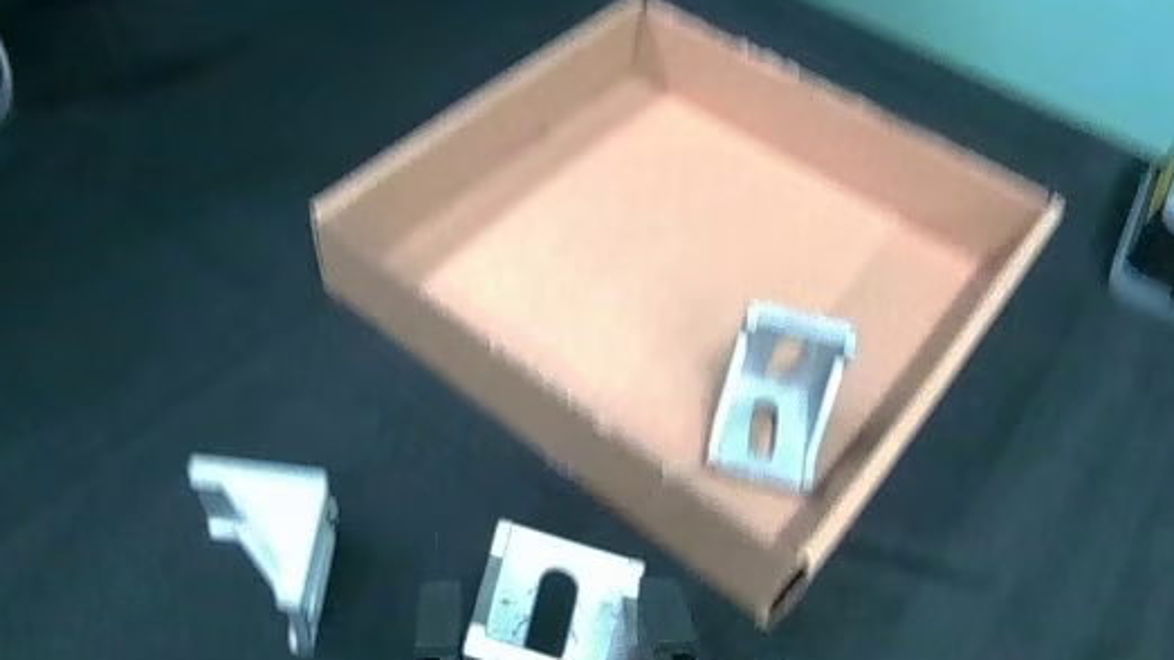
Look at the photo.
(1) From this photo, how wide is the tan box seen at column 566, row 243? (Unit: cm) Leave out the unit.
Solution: 20.4
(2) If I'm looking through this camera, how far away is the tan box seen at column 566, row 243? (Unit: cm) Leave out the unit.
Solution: 36.1
